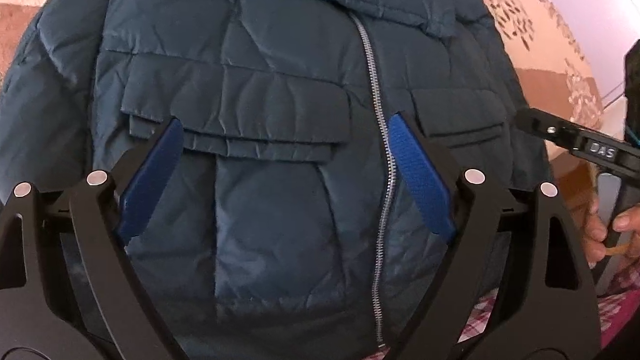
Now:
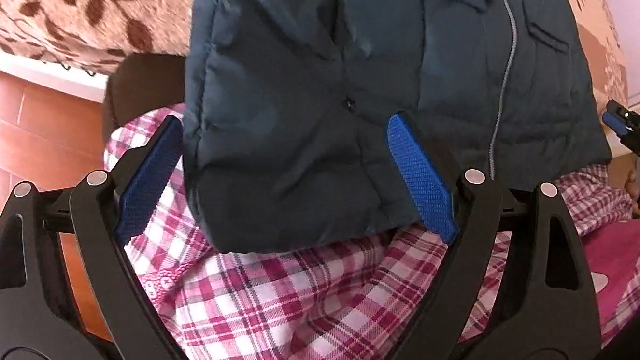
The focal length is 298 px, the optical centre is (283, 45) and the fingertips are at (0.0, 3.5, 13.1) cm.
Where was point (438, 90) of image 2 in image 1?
[245, 282]
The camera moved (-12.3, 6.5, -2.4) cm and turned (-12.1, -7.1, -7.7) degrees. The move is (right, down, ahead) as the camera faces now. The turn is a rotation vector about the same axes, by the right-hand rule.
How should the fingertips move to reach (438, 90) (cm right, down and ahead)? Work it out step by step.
Same point in image 1: (245, 282)
Lens distortion: too large to triangulate
Estimated depth ~ 17.3 cm
Right of the camera ~ 10.1 cm
Down from the camera ~ 2.9 cm
From the fingertips = (right, down, depth) - fingertips = (10.1, 2.9, 17.3) - (0.0, 3.5, 13.1) = (10.1, -0.6, 4.2) cm
Between the fingers? no
